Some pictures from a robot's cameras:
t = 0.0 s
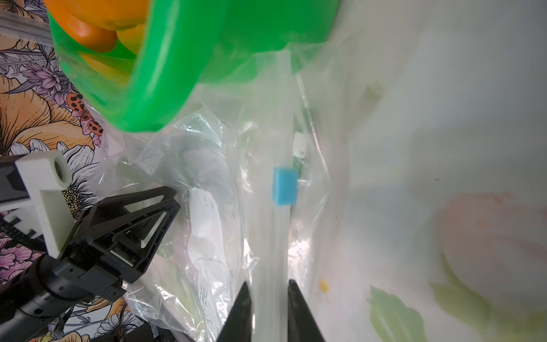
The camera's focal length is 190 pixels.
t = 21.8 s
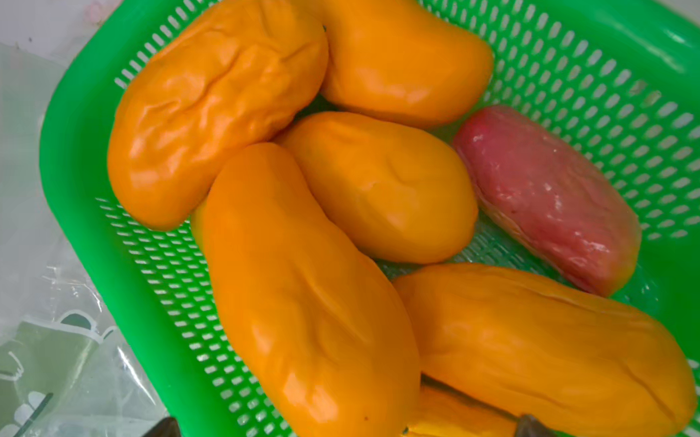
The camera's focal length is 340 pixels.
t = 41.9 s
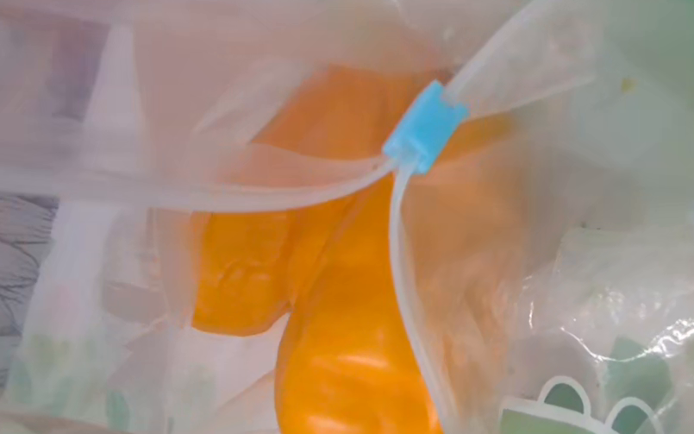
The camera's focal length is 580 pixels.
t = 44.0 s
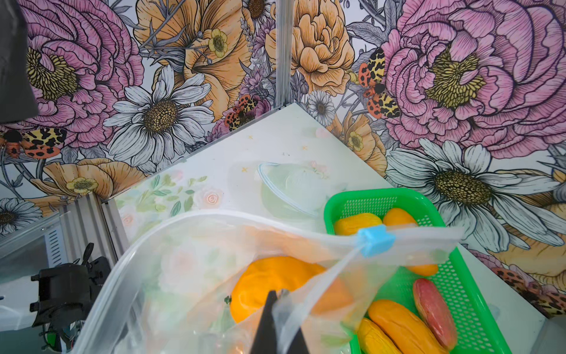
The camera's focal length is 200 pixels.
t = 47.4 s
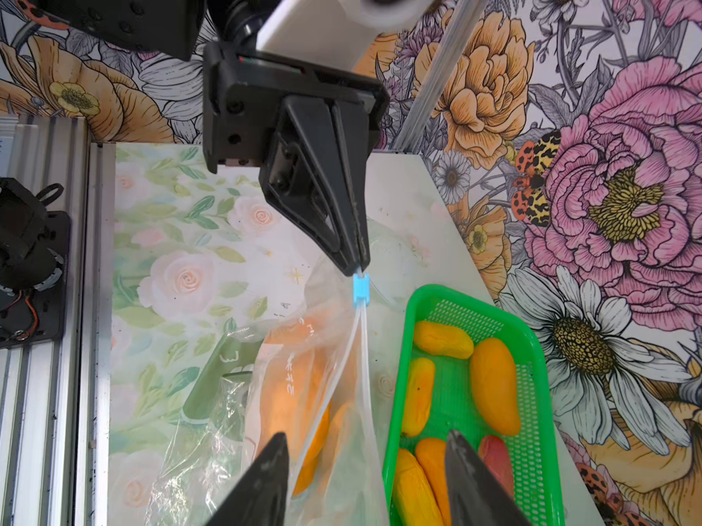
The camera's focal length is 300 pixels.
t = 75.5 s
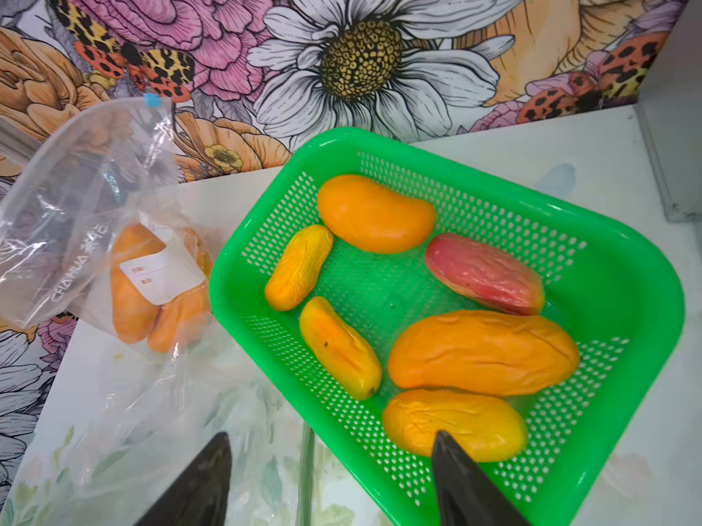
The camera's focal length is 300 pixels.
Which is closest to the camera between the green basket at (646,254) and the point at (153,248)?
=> green basket at (646,254)
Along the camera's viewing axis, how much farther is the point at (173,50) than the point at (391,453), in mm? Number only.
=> 111
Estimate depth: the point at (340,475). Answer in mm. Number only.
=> 311
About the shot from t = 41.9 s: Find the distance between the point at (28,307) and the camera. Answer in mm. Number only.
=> 563
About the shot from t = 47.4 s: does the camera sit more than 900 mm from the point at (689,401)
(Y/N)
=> N
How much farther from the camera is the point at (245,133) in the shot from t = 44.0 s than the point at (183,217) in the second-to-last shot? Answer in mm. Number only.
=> 173
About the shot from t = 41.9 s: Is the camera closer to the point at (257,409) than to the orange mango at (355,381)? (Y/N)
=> N
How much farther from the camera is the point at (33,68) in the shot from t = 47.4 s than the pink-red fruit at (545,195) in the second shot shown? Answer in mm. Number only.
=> 321
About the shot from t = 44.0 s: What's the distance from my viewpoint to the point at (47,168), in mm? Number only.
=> 482
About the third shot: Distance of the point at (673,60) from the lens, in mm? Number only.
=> 240
